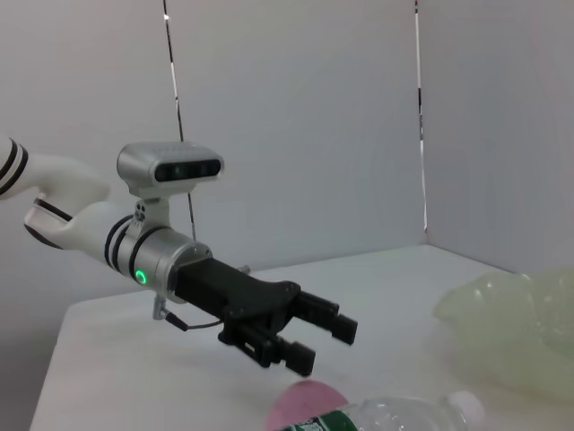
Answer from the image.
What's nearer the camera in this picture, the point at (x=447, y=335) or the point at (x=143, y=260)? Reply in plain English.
Looks like the point at (x=143, y=260).
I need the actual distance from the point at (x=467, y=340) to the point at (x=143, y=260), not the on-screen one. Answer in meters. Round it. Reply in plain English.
Looks like 0.31 metres.
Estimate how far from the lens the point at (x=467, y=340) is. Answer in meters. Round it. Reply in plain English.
Somewhere near 0.52 metres.
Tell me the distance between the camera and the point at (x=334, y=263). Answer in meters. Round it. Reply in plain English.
That's 0.88 metres.
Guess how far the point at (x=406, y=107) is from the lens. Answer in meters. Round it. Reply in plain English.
It's about 0.90 metres away.
